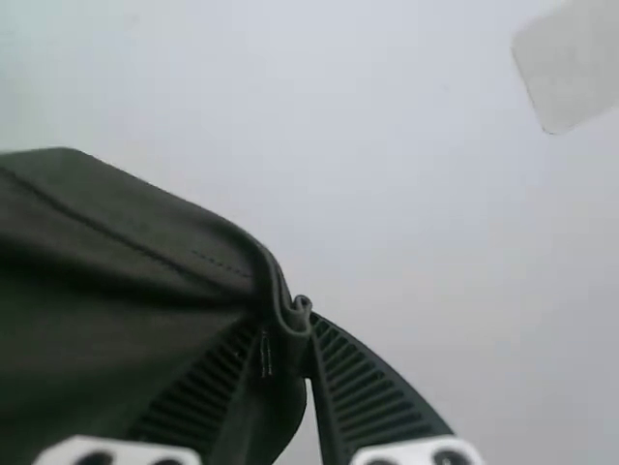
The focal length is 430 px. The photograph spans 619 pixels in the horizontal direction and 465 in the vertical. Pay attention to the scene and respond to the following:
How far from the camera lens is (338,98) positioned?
11.13 inches

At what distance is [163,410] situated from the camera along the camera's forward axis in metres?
0.082

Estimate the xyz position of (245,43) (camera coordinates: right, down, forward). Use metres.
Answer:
(-0.047, -0.120, 0.278)

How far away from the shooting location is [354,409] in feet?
0.289

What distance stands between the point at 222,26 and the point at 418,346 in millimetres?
249

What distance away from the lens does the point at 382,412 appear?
8.7 cm

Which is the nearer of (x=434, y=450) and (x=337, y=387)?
(x=434, y=450)

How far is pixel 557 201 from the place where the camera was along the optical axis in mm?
291

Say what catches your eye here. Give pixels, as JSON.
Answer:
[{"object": "olive shirt", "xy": [125, 253]}]

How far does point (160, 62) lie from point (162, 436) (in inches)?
10.24

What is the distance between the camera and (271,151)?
0.288 metres

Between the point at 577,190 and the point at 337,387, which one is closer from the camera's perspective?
the point at 337,387

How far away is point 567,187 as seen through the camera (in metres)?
0.290

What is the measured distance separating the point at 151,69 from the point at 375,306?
0.707ft

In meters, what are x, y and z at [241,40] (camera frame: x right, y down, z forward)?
(-0.049, -0.122, 0.277)

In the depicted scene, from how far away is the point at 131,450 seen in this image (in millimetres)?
69

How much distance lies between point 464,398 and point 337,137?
20.5cm

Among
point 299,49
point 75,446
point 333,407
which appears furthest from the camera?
point 299,49
